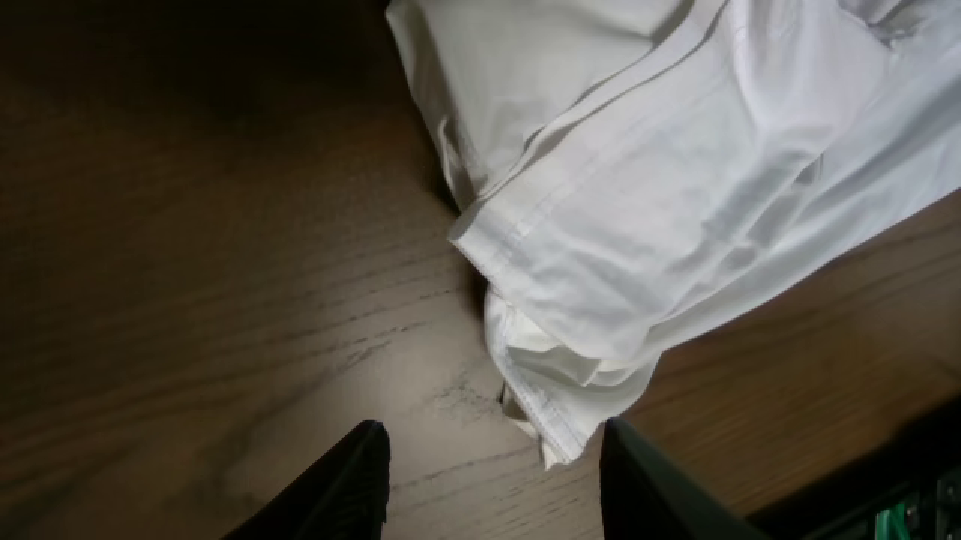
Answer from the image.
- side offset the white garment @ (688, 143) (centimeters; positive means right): 8
